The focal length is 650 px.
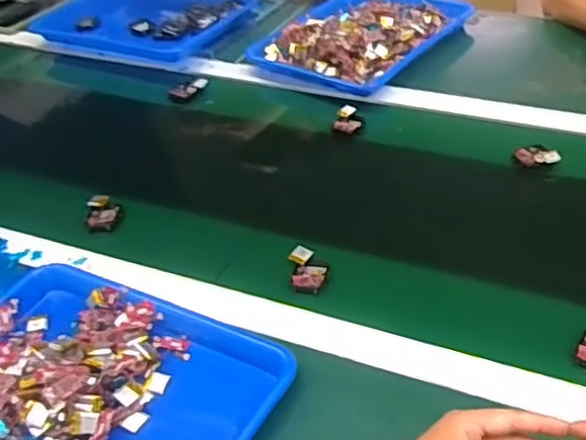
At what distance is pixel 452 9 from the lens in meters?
1.07

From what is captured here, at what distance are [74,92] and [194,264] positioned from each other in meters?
0.94

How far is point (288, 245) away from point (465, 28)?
56.5 centimetres

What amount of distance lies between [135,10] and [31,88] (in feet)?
0.96

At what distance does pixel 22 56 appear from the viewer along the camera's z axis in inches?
54.06

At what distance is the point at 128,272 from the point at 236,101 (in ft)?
1.34

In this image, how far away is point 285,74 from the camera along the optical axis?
1.02m

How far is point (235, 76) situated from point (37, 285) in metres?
0.48

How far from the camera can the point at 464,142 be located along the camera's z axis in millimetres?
929

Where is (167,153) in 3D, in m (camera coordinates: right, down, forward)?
(-0.348, -0.184, 1.994)

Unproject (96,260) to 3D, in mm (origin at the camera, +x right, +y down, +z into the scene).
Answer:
(-213, 49, 769)

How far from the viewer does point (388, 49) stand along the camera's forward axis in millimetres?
994

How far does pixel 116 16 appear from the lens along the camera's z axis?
128.0 centimetres

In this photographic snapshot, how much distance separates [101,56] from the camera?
47.02 inches

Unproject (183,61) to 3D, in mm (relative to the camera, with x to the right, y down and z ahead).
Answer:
(-159, -239, 1073)

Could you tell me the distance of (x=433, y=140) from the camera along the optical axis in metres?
0.92

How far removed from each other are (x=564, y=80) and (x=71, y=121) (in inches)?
43.66

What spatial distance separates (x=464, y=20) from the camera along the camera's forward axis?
1.05 meters
